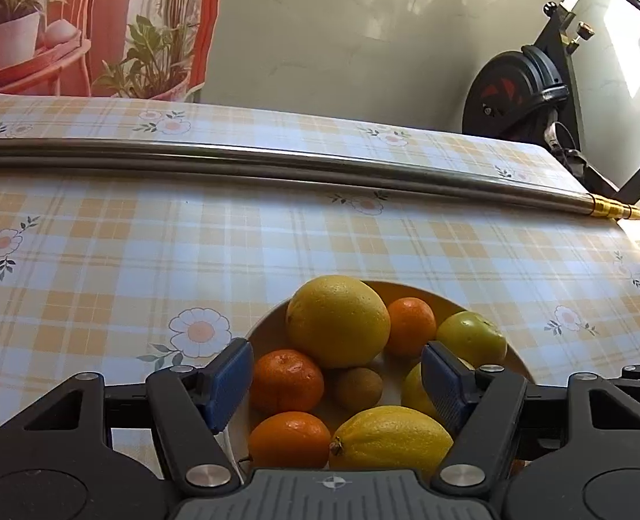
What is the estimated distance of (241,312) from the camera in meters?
0.28

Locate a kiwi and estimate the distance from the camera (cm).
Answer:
(358, 388), 22.8 cm

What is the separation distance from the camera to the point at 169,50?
3.164 ft

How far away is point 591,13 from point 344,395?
1.58 metres

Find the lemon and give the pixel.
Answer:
(392, 437)

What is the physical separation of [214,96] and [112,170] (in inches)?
45.35

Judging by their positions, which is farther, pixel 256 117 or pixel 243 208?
pixel 256 117

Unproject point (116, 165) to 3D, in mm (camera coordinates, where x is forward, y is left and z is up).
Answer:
(346, 181, 82)

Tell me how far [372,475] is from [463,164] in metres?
0.51

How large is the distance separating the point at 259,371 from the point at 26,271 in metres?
0.19

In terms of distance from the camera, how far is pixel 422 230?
0.39m

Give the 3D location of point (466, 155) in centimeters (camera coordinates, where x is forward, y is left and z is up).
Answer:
(54.3, -19.5, 14.0)

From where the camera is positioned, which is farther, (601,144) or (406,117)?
(406,117)

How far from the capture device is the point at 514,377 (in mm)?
95

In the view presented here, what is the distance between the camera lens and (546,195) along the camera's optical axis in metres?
0.46

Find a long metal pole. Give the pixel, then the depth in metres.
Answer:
(240, 160), 0.372 metres

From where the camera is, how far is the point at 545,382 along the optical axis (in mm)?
284

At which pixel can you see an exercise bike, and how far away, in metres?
(534, 88), 1.110 metres

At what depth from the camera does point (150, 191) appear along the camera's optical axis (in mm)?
348

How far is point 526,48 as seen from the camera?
44.45 inches

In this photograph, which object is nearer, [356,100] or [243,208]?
[243,208]

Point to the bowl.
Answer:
(258, 333)
